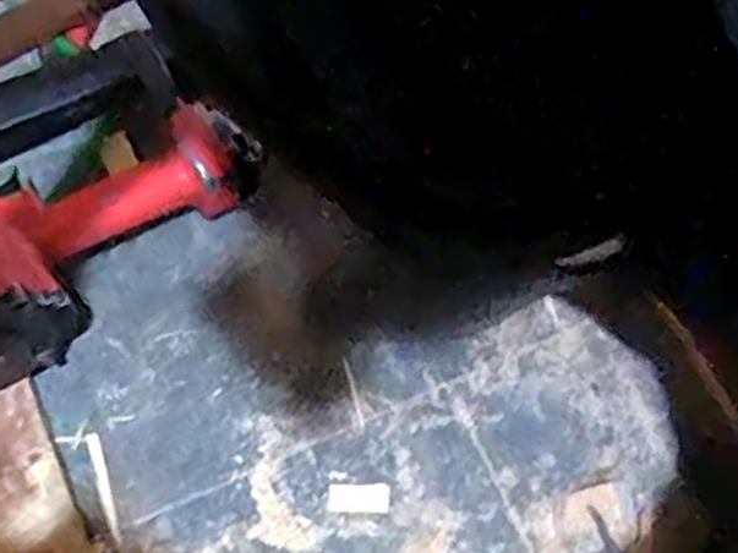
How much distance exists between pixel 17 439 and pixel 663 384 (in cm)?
44.7

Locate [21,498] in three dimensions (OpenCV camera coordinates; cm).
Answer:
(-22.3, 14.2, 57.2)

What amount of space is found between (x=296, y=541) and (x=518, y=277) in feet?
0.82

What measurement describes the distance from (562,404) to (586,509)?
0.07m

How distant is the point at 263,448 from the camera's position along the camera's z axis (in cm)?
60.6

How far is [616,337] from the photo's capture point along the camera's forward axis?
64.3 cm

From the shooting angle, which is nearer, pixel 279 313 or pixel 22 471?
pixel 22 471

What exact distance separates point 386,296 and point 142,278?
0.592 ft

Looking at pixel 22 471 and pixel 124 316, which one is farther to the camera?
pixel 124 316

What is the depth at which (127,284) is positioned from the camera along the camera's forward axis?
65.3 centimetres

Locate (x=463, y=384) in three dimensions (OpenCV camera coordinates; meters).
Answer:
(0.067, 0.078, 0.626)

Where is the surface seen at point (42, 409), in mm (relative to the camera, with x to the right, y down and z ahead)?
(-224, 91, 611)

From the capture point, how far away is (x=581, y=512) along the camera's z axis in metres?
0.59

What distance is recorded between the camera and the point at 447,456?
60.5 cm

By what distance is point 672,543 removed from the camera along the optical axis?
58.3 centimetres

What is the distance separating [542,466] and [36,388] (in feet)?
1.16

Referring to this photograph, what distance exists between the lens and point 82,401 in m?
0.61

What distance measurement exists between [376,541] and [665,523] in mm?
197

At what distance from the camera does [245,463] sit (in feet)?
1.97

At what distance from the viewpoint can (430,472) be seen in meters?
0.60
